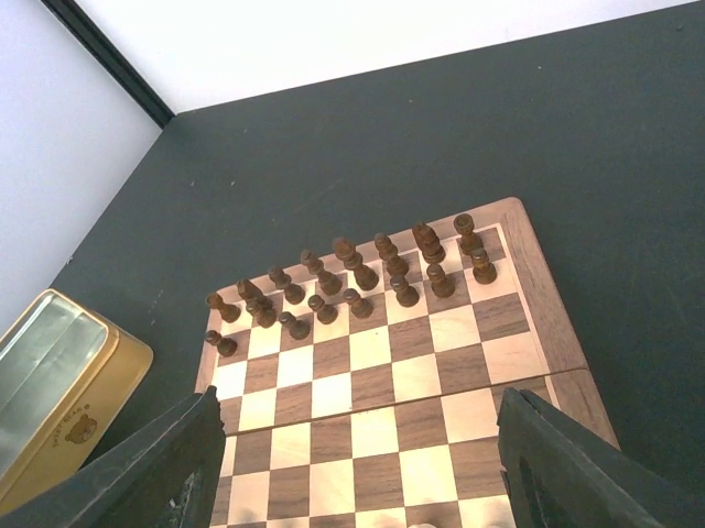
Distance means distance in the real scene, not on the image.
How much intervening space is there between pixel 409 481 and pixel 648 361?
15.7cm

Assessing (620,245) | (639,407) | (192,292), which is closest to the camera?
(639,407)

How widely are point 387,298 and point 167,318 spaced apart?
0.267 m

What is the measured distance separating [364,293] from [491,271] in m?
0.099

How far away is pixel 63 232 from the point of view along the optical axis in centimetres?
71.9

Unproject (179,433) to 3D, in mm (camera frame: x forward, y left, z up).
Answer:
(73, 29, -29)

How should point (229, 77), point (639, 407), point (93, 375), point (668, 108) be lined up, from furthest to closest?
point (229, 77)
point (93, 375)
point (668, 108)
point (639, 407)

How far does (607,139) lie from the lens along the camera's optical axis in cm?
35.3

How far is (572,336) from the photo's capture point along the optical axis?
0.253 metres

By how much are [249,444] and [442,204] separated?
254 millimetres

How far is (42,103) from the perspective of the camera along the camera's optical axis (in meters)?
0.684

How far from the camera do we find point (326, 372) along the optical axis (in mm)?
312

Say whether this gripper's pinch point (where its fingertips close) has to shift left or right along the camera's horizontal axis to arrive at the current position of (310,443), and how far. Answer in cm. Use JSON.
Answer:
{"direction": "left", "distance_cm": 2.8}

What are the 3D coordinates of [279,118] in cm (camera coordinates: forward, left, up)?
(61.7, 9.9, 21.1)

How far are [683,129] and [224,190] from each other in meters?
0.484

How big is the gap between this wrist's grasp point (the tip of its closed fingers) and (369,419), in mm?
194

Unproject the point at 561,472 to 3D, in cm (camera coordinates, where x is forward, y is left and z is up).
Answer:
(6.7, -3.4, -3.3)

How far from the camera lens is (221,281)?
0.461 m

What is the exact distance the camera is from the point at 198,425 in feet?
0.268

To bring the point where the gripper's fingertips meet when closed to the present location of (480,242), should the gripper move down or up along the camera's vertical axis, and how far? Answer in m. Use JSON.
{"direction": "up", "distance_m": 0.050}

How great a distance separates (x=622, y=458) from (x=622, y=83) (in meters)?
0.423

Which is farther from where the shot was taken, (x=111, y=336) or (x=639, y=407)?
(x=111, y=336)

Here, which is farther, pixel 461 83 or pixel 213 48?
pixel 213 48

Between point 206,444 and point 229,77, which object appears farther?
point 229,77

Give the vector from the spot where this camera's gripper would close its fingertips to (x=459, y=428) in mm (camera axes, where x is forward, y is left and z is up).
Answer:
(155, -63, -62)

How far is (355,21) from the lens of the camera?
0.568 meters

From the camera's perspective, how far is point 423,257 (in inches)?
12.90
